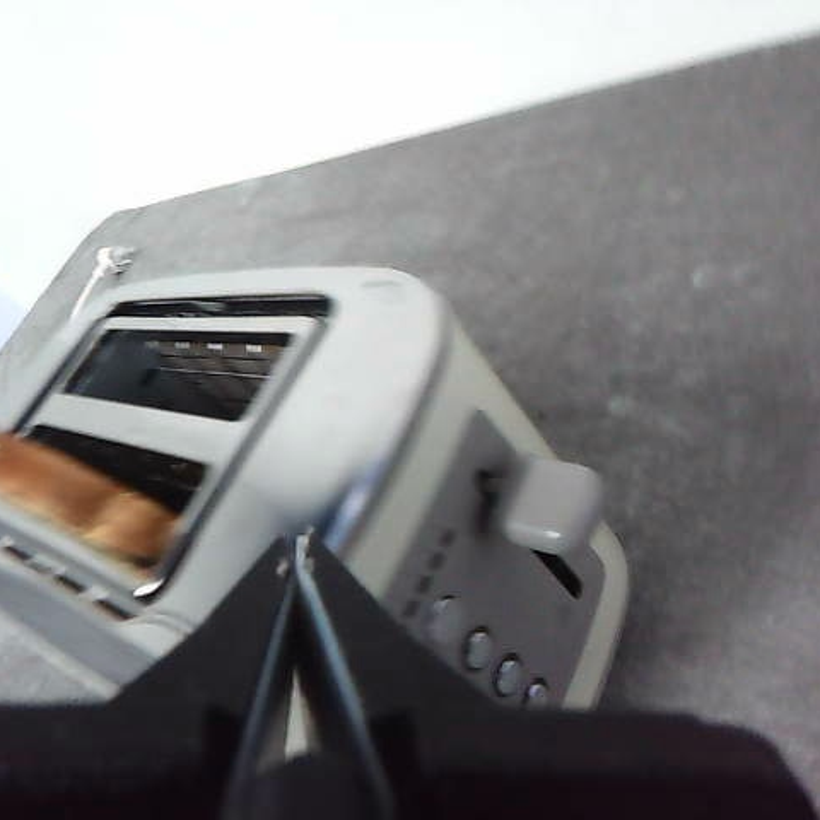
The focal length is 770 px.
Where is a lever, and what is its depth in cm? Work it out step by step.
Position in the image: (549, 504)
Edge pixels: (501, 492), (599, 520)
Size in the image = sqrt((599 - 501)^2 + (520 - 492)^2) = 102 px
Physical size: about 2.7 cm
Distance from the camera = focal length * physical size / size in the image = 770 * 2.7 / 102 = 20.4 cm
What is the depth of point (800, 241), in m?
0.37
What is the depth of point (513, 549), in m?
0.24
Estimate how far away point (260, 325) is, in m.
0.26
